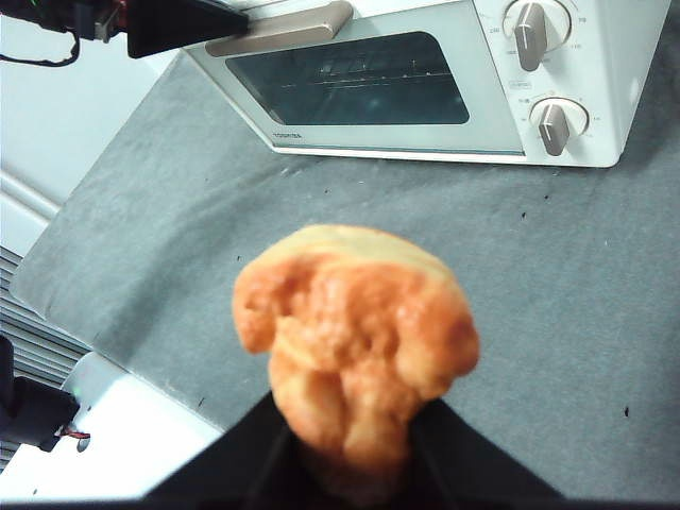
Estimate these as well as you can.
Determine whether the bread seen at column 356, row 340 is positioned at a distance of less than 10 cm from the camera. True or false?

true

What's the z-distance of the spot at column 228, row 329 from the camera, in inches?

~18.9 in

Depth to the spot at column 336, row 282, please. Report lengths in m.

~0.082 m

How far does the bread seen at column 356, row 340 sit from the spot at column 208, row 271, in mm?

~491 mm

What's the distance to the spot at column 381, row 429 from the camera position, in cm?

~8.0 cm

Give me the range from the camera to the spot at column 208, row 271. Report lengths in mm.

~544 mm

